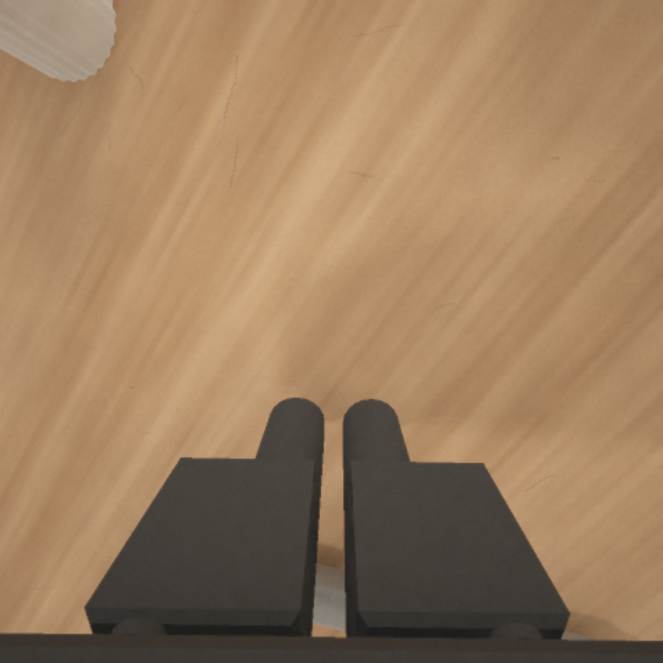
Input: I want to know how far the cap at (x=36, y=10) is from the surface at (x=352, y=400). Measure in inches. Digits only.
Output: 4.2
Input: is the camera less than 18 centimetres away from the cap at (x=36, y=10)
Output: Yes
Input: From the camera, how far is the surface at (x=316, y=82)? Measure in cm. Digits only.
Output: 8.7
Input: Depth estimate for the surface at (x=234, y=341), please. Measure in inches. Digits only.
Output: 4.0
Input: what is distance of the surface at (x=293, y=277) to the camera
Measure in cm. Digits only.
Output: 9.6
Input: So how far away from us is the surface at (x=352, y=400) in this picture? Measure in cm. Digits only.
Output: 10.0
